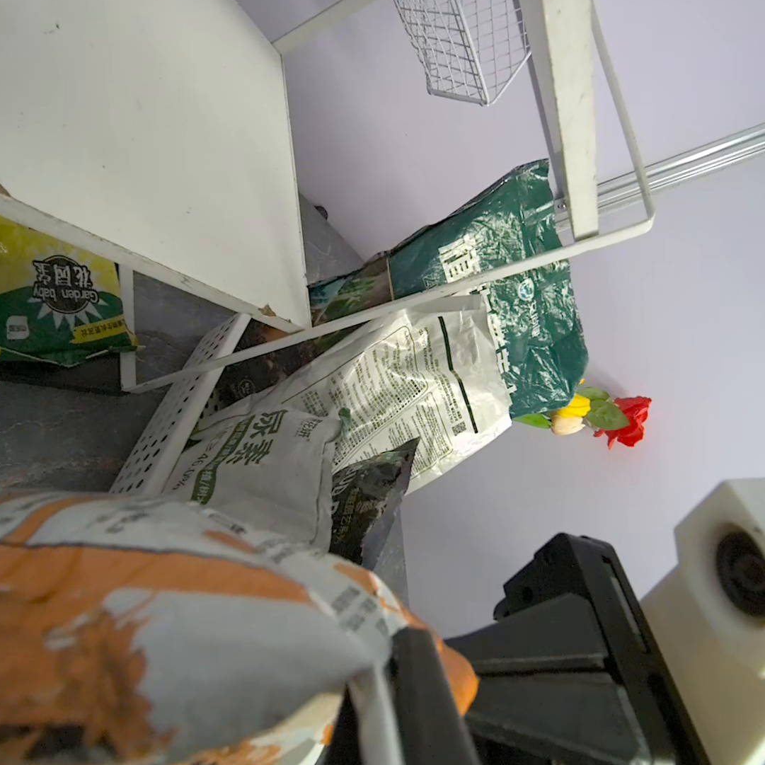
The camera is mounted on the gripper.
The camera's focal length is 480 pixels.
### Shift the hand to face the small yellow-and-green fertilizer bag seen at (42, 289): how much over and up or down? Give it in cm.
Needs 21.2cm to the left and 0.5cm up to point at the small yellow-and-green fertilizer bag.

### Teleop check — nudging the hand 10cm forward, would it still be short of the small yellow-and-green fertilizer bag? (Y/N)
Y

